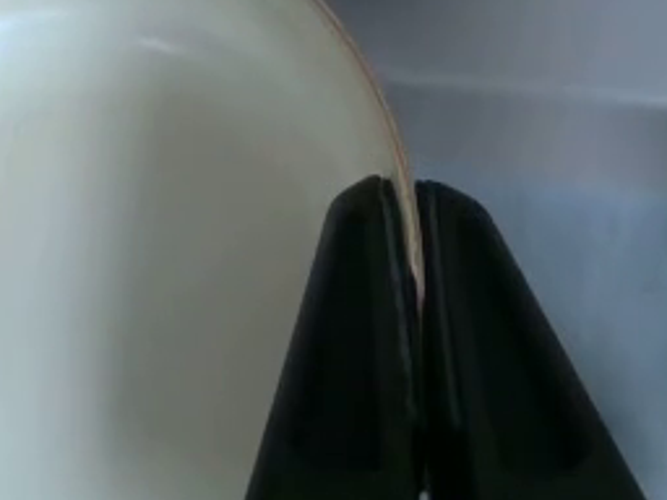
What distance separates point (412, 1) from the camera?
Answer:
The camera is 522 mm from point (412, 1).
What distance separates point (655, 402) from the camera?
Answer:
The camera is 821 mm from point (655, 402).
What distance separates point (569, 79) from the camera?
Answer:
The camera is 487 mm from point (569, 79).
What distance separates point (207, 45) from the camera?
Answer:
The camera is 170 mm from point (207, 45).
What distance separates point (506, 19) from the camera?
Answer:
The camera is 503 mm from point (506, 19).
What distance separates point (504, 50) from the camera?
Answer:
The camera is 501 mm from point (504, 50).
